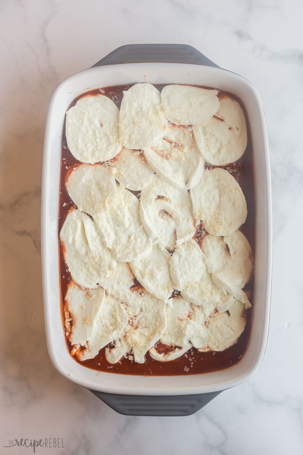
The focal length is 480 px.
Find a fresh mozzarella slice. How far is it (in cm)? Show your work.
Position in the image: (85, 250)
Opposite edges: (70, 211), (96, 287)
Span in the image = sqrt((96 - 70)**2 + (287 - 211)**2) = 80 px
Real span ~ 8.4 cm
Distance = focal length * real span / span in the image = 480 * 8.4 / 80 = 50.4 cm
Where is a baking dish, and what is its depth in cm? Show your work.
Position in the image: (156, 385)
Opposite edges: (153, 44), (156, 413)
Span in the image = sqrt((156 - 153)**2 + (413 - 44)**2) = 369 px
Real span ~ 37.2 cm
Distance = focal length * real span / span in the image = 480 * 37.2 / 369 = 48.4 cm
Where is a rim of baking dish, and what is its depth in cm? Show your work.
Position in the image: (50, 228)
Opposite edges: (143, 65), (148, 392)
Span in the image = sqrt((148 - 143)**2 + (392 - 65)**2) = 327 px
Real span ~ 32.9 cm
Distance = focal length * real span / span in the image = 480 * 32.9 / 327 = 48.3 cm
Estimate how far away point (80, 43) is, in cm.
53.9
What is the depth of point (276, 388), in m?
0.539
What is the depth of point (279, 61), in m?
0.540
